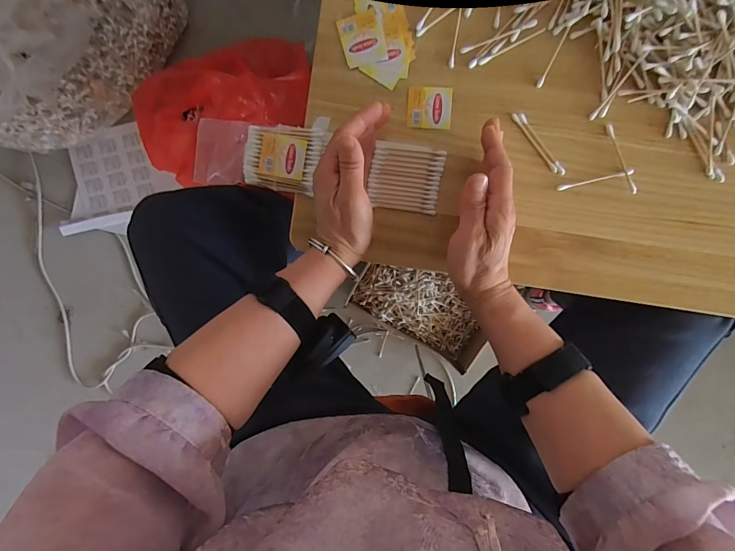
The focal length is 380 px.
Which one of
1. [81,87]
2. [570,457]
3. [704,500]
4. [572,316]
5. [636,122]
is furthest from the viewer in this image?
[81,87]

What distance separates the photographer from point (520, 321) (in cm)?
31.3

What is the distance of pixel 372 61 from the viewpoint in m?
0.383

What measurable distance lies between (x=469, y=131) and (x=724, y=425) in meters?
1.020

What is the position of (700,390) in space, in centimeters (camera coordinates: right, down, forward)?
(78.9, 27.2, 89.6)

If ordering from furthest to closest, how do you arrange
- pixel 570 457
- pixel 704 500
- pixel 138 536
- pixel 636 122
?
1. pixel 636 122
2. pixel 570 457
3. pixel 704 500
4. pixel 138 536

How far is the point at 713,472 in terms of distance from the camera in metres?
0.891

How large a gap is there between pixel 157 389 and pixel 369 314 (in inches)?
25.89

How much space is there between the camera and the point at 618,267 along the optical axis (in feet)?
1.283

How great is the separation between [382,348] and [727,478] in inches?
33.59

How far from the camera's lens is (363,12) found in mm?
380

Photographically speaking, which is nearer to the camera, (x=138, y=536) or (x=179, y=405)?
(x=138, y=536)

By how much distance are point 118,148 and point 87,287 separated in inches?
13.54

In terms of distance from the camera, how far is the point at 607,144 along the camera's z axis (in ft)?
1.235

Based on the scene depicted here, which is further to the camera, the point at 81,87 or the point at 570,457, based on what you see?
the point at 81,87

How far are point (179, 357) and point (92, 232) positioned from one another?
875mm

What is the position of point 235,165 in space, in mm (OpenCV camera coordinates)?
(-134, -112, 391)

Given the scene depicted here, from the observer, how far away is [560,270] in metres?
0.396

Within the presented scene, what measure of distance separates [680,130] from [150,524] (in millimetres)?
534

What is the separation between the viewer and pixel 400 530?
0.672 feet

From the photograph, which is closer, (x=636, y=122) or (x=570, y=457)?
(x=570, y=457)

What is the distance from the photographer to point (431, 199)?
39.2cm

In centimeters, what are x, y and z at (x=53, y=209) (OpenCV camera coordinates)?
(-76.5, -16.2, 94.0)
